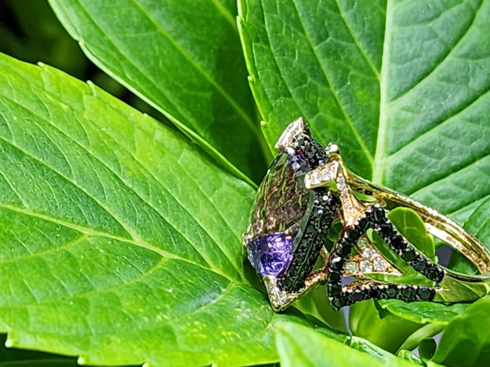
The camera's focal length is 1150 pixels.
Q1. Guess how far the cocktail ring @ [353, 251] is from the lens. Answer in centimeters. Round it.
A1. 12

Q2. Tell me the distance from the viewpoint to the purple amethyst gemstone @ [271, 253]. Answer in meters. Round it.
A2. 0.11

